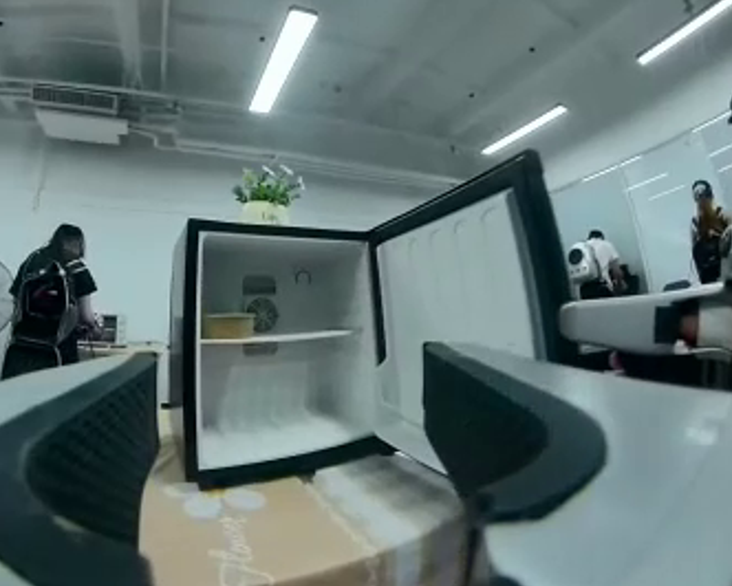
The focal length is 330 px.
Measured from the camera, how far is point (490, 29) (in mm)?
2777

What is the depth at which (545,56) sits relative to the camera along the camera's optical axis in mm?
3257

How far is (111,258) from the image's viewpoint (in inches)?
107.29

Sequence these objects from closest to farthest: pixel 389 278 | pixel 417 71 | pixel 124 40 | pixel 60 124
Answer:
pixel 389 278 → pixel 124 40 → pixel 60 124 → pixel 417 71

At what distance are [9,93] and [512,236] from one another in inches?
160.45

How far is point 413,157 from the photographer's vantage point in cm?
454.2

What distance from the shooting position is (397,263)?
656 mm

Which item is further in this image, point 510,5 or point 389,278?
point 510,5

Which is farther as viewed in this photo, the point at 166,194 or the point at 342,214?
the point at 342,214

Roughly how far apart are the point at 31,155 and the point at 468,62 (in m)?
5.130

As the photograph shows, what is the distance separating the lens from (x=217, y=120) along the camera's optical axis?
310.7 cm

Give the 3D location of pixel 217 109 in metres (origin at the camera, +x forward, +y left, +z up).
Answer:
(2.887, 1.538, 1.916)

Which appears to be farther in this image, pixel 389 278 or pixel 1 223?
pixel 1 223

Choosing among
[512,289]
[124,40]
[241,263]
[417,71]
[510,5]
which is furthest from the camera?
[417,71]

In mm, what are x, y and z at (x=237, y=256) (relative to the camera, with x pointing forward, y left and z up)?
(759, 306, 79)

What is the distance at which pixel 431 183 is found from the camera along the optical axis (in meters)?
4.648

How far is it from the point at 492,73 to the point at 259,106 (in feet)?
9.809

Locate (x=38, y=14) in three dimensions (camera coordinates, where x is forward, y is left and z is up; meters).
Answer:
(1.218, 2.646, 2.162)

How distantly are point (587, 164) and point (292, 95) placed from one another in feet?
13.292

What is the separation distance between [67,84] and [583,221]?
19.798 feet

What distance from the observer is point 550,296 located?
1.263 ft

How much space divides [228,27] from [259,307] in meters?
2.880

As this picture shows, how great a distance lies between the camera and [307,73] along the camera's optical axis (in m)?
3.025
